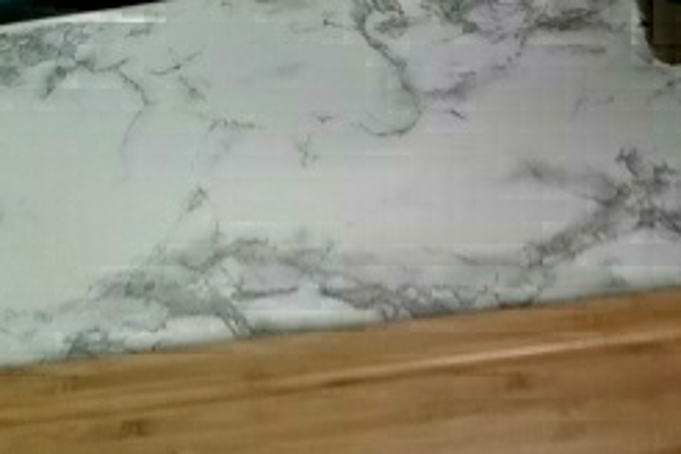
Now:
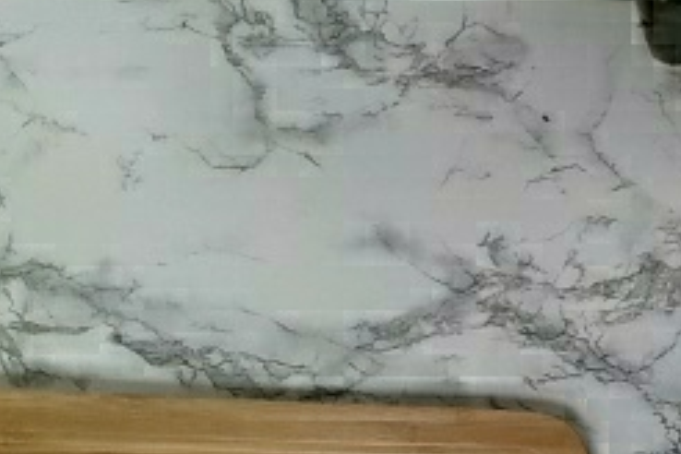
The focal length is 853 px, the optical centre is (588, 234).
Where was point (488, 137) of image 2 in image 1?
[606, 66]
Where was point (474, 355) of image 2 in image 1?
[633, 255]
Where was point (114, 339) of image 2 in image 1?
[322, 292]
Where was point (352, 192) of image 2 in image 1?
[497, 135]
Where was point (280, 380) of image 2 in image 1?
[470, 304]
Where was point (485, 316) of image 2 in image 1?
[635, 221]
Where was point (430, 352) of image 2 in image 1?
[594, 259]
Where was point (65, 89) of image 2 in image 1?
[238, 95]
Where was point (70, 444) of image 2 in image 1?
[306, 377]
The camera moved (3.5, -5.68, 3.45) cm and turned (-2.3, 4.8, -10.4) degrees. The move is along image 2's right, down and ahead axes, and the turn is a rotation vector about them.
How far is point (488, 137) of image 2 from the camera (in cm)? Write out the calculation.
Same point in image 1: (606, 66)
Lens distortion: small
With the camera's turn undone = (606, 66) rotated by (2.3, -4.8, 10.4) degrees = (568, 30)
Disparity in y = 30 − 137 = -107 px
Pixels from centre = 30 − 234 = -204 px
Depth = (focal length × move down − pixels from centre × move ahead) ÷ disparity = (853 × (-5.68) − (-204) × 3.45) ÷ (-107) = (-4845.04 − (-703.8)) ÷ (-107) = -4141.24 ÷ (-107) = 38.7 cm
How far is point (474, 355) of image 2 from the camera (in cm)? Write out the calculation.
Same point in image 1: (633, 255)
Lens distortion: small
With the camera's turn undone = (633, 255) rotated by (2.3, -4.8, 10.4) degrees = (560, 222)
Disparity in y = 222 − 355 = -133 px
Pixels from centre = 222 − 234 = -12 px
Depth = (focal length × move down − pixels from centre × move ahead) ÷ disparity = (853 × (-5.68) − (-12) × 3.45) ÷ (-133) = (-4845.04 − (-41.4)) ÷ (-133) = -4803.64 ÷ (-133) = 36.1 cm
